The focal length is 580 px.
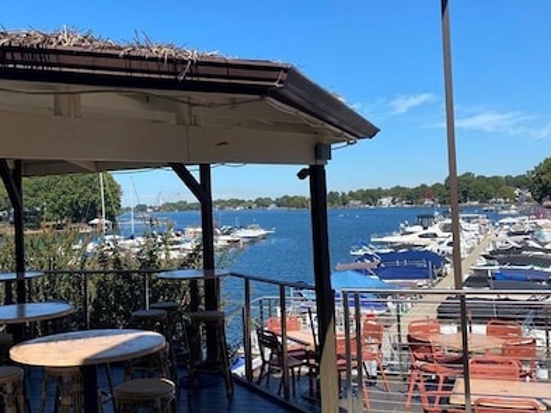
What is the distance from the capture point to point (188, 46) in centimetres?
255

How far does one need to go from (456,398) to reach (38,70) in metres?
3.57

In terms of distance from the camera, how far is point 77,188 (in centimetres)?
1524

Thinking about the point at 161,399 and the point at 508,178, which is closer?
the point at 161,399

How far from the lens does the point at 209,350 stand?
18.5 feet

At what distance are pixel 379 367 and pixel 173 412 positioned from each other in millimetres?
2645

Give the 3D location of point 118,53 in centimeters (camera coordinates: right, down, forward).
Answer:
(-64, -62, 230)

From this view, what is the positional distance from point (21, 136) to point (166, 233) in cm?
594

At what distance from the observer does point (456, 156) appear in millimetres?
8503

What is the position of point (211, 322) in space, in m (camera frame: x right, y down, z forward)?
(-0.58, 1.03, 5.13)

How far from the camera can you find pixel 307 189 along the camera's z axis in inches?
171

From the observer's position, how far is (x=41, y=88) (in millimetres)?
2644

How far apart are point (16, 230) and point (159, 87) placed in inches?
181

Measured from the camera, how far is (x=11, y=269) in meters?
8.71

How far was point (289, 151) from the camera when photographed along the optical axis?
4.14 metres

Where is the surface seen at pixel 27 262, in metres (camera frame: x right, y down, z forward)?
(-3.80, 0.86, 8.61)

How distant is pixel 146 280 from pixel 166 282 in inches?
60.1

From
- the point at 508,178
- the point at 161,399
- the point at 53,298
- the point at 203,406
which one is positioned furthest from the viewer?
the point at 508,178

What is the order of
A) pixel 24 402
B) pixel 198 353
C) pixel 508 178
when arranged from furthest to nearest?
pixel 508 178, pixel 198 353, pixel 24 402

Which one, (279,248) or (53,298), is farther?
(279,248)

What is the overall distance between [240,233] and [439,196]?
1701cm

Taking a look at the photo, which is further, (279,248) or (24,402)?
(279,248)

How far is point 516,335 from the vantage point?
20.0 feet
